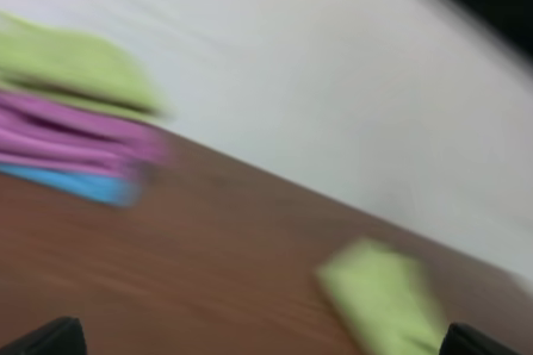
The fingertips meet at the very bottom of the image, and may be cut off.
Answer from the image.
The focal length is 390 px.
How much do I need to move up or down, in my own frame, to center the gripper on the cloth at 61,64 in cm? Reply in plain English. 3.2 centimetres up in the wrist view.
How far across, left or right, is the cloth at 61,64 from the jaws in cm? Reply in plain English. Estimate: 17.5 centimetres left.
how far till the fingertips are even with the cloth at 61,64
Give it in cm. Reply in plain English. I'd say 28.6 centimetres.
